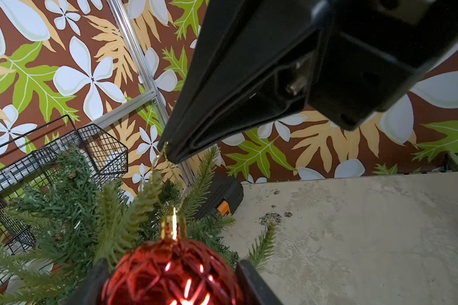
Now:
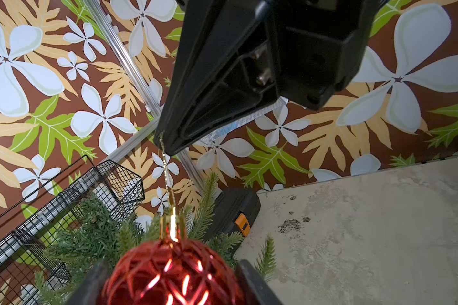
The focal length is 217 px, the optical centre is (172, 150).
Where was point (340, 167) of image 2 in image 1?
[326, 168]
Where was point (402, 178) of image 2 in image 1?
[385, 186]
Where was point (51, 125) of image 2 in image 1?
[30, 75]
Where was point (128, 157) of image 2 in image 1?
[113, 127]
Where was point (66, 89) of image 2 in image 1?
[52, 38]
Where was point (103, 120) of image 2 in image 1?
[90, 82]
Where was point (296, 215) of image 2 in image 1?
[279, 209]
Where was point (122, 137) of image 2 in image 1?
[109, 104]
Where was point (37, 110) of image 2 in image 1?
[15, 55]
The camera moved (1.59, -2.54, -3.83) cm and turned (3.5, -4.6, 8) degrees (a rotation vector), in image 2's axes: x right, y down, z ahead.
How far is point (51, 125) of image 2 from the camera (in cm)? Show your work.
In image 1: (30, 75)
Lens distortion: small, but non-square pixels can throw off triangulation
Depth: about 57.2 cm
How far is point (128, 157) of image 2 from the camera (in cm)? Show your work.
In image 1: (113, 127)
Lens distortion: small
Corrected for the turn = (113, 127) rotated by (-3.5, 4.6, -8) degrees = (130, 148)
Disparity in y = 148 - 157 = -9 px, too small to triangulate
Depth: about 73.0 cm
